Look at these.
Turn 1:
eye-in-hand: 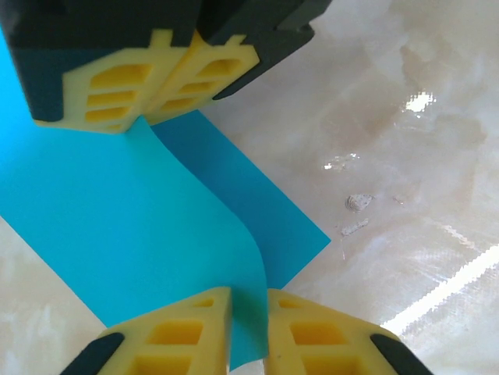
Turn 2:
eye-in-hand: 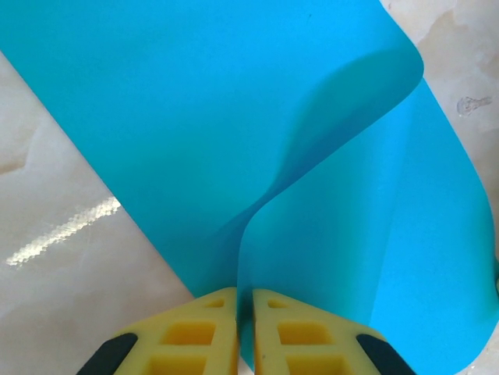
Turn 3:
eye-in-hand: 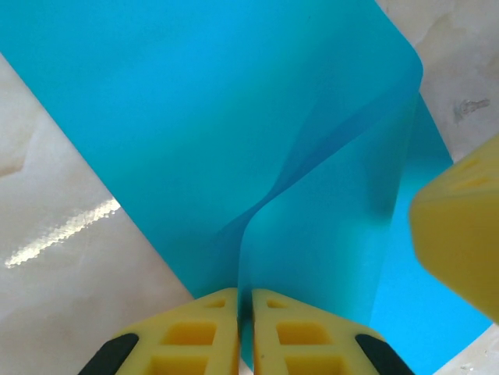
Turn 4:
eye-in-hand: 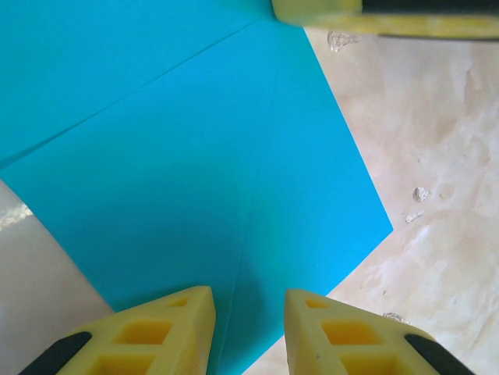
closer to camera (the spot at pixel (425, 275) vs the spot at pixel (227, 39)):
The spot at pixel (227, 39).
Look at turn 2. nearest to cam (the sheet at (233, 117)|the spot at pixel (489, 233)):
The sheet at (233, 117).
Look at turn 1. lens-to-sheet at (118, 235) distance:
4.8 in.
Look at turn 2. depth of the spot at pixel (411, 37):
3.8 in.
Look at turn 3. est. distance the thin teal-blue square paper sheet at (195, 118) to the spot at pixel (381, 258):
3.0 in.
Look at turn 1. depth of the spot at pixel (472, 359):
4.3 in.
